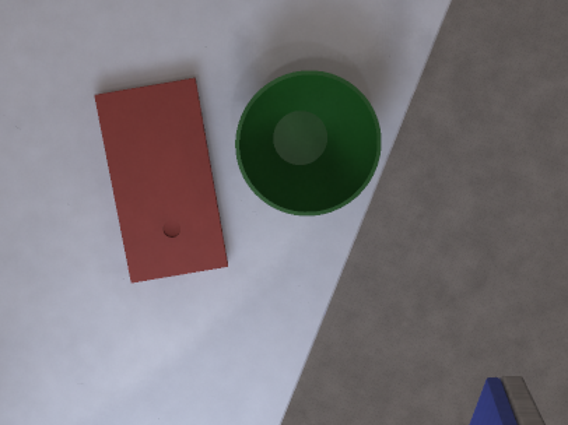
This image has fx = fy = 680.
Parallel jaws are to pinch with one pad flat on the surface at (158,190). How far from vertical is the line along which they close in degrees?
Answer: 0
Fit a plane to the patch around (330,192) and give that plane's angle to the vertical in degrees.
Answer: 28
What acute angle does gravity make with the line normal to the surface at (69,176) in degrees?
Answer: 0
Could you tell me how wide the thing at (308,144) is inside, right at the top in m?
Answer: 0.092
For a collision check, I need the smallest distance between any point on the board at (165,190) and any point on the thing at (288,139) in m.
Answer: 0.033
